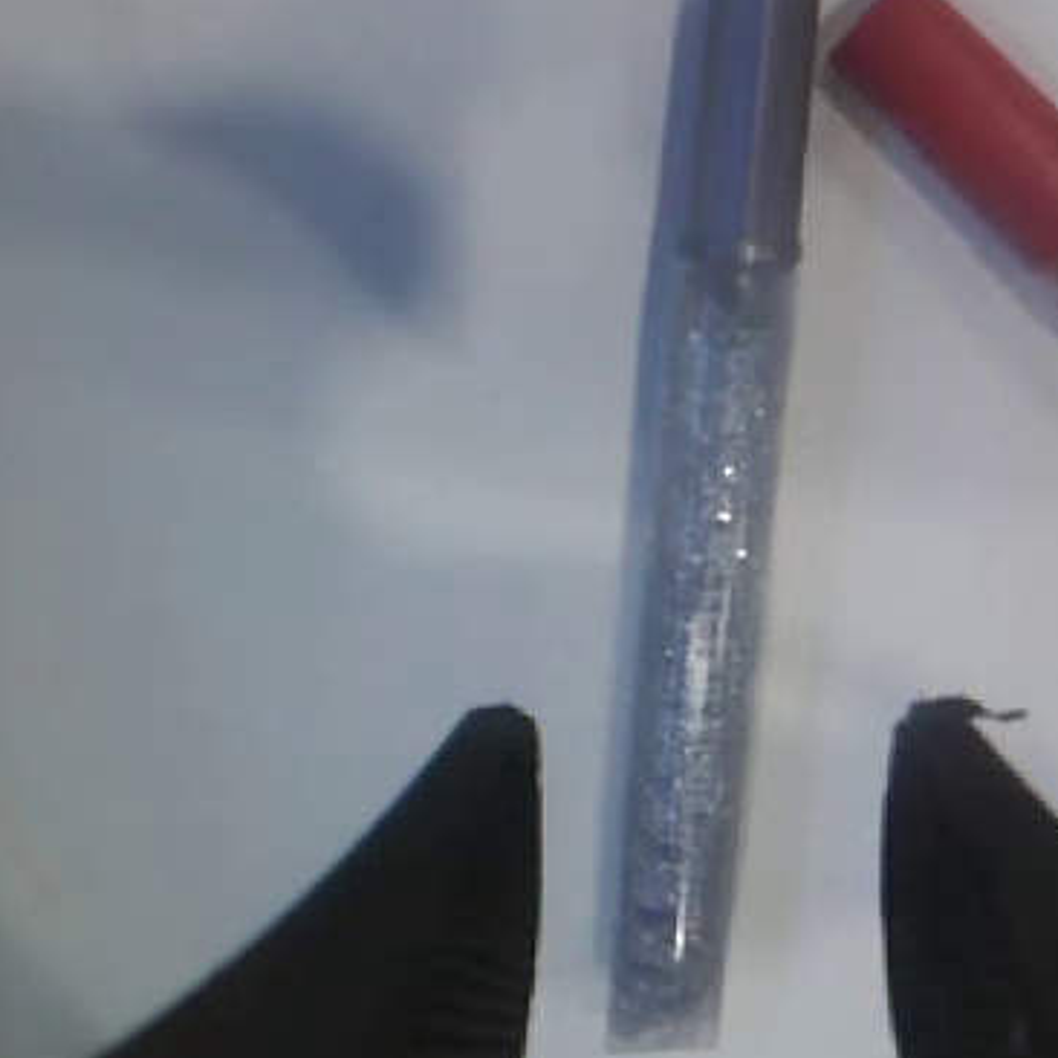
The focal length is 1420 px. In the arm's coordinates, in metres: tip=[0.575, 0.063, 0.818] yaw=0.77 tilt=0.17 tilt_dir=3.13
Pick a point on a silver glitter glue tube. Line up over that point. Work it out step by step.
Silver glitter glue tube: pixel (712, 510)
Where the gripper would land: (755, 607)
Error right in the image ≈ -0.005 m
Error up in the image ≈ 0.012 m
Image right, in the arm's axes = (cos(yaw), sin(yaw)) = (cos(0.77), sin(0.77)) = (0.718, 0.696)
Image up, in the arm's axes = (-sin(yaw), cos(yaw)) = (-0.696, 0.718)
Move = error right × image right + error up × image up = -0.005 × (0.718, 0.696) + 0.012 × (-0.696, 0.718) = (-0.012, 0.005) m
Target = tip + move = (0.575, 0.063) + (-0.012, 0.005) = (0.563, 0.068) m
Length of the move = √((-0.012)² + 0.005²) = 0.013 m
Already lined up (within 0.02 m)? 0.013 < 0.02, so yes
